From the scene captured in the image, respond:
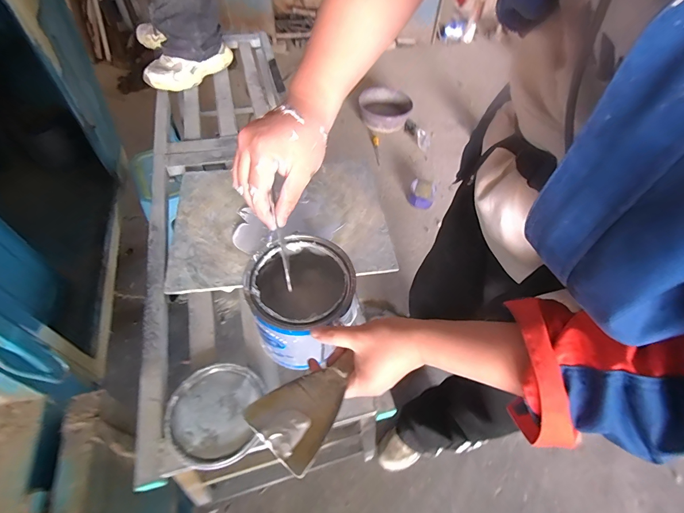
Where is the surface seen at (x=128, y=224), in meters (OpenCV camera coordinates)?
(-0.999, -0.149, 1.587)

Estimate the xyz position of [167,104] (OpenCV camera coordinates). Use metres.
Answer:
(-0.530, -0.460, 1.030)

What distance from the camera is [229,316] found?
4.480 ft

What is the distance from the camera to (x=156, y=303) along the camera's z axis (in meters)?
0.602

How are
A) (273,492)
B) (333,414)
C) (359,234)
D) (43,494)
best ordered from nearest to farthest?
(333,414)
(43,494)
(359,234)
(273,492)

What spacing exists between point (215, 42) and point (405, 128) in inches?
59.14

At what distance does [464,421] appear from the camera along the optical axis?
0.704 metres

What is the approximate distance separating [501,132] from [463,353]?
24.4cm

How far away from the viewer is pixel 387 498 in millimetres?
1055

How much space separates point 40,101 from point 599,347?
5.055ft

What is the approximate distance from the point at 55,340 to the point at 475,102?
8.805 ft

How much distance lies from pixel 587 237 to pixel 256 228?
0.608 meters

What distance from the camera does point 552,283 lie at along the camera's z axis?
0.345 m

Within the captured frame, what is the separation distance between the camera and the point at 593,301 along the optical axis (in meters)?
0.215

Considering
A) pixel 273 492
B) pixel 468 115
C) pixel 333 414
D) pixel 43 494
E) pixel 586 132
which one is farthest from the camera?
pixel 468 115

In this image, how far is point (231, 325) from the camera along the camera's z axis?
4.368ft

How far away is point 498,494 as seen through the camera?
1.089 m

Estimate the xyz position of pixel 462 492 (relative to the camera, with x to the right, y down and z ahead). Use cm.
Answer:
(38.9, 75.9, 109.1)

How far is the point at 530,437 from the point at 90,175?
1.443 metres

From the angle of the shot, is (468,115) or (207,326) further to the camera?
(468,115)

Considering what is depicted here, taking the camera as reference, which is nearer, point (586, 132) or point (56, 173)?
point (586, 132)

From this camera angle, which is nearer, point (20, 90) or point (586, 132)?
point (586, 132)

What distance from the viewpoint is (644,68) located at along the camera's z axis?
0.151m
